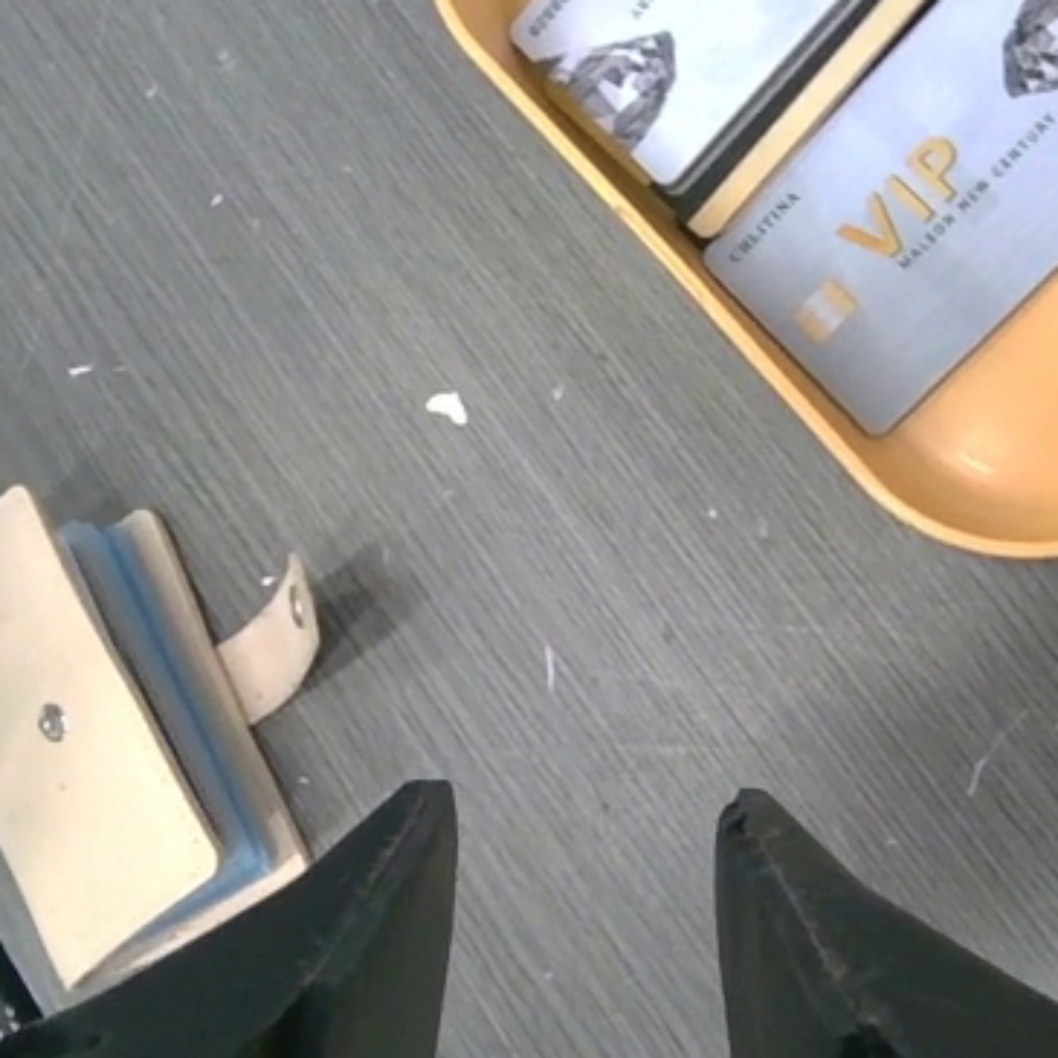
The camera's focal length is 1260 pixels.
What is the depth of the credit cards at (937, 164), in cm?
24.8
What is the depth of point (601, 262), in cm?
27.5
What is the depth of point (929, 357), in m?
0.25
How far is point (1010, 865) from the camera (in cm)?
25.2
